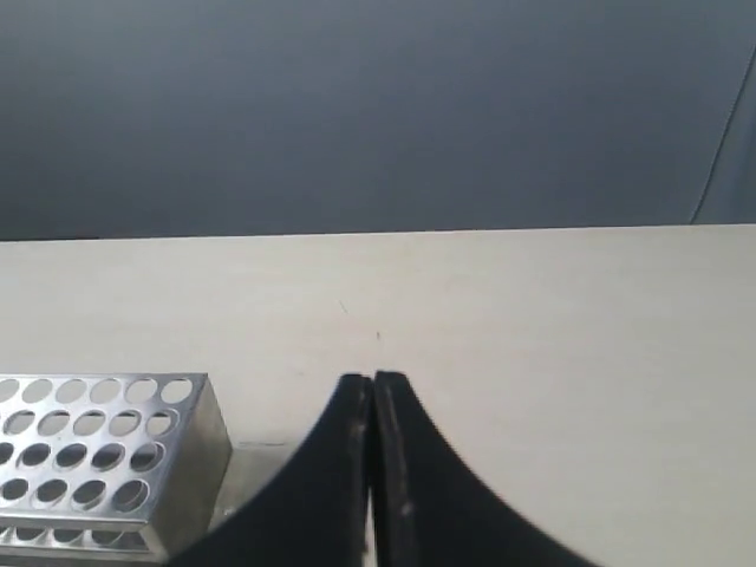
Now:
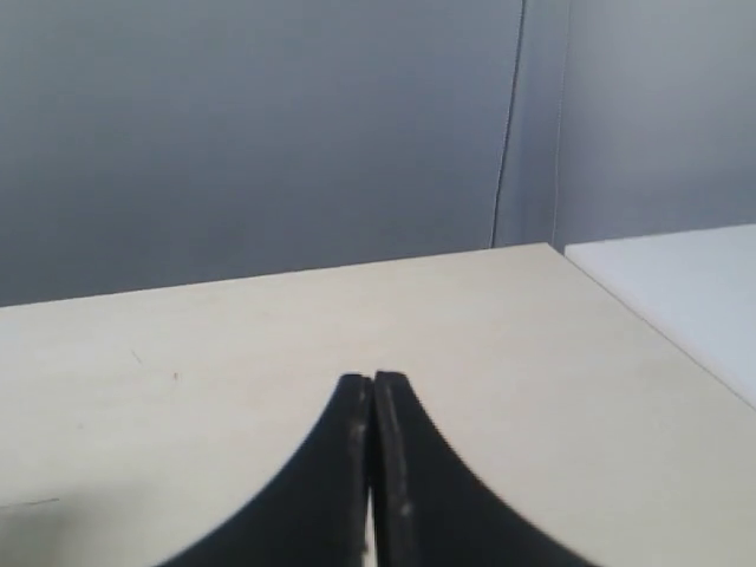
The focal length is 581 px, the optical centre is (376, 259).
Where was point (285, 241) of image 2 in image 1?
[471, 180]
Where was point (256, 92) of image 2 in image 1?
[461, 27]
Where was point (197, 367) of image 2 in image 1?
[396, 329]
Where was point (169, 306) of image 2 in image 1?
[368, 257]
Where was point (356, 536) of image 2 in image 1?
on the gripper
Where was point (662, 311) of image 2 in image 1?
out of view
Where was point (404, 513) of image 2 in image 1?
on the gripper
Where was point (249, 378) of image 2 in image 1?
[443, 349]
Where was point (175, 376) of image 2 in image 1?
[376, 335]
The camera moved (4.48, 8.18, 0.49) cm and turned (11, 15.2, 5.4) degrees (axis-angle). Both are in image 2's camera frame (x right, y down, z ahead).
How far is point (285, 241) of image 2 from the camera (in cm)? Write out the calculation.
Same point in image 1: (471, 180)
Lens distortion: small
Without the rotation = (471, 180) rotated by (-11, -15.2, -5.4) degrees = (313, 292)
Shift in y = 292 − 241 = 51 px
Pixels from centre = 292 − 259 = 33 px
Depth = (focal length × move down − pixels from centre × move ahead) ÷ shift = (581 × 8.18 − 33 × 0.49) ÷ 51 = (4752.58 − 16.17) ÷ 51 = 4736.41 ÷ 51 = 92.9 cm
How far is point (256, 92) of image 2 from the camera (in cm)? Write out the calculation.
Same point in image 1: (461, 27)
Lens distortion: small
Without the rotation = (461, 27) rotated by (-11, -15.2, -5.4) degrees = (289, 149)
Shift in y = 149 − 92 = 57 px
Pixels from centre = 149 − 259 = -110 px
Depth = (focal length × move down − pixels from centre × move ahead) ÷ shift = (581 × 8.18 − (-110) × 0.49) ÷ 57 = (4752.58 − (-53.9)) ÷ 57 = 4806.48 ÷ 57 = 84.3 cm
